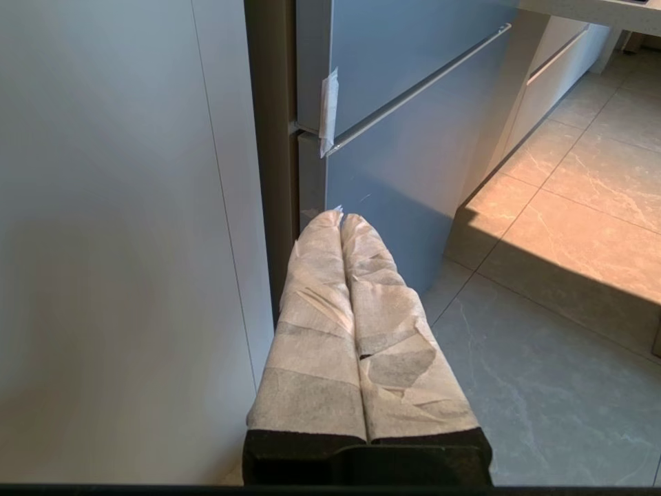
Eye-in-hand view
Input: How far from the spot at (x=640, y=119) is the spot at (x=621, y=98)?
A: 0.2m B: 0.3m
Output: A
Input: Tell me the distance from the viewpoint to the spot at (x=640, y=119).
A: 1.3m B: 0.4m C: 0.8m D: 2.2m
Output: D
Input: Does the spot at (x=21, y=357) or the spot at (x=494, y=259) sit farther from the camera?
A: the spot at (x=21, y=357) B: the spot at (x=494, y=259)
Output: B
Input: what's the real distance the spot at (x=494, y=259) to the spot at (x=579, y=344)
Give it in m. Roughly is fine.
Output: 0.4m
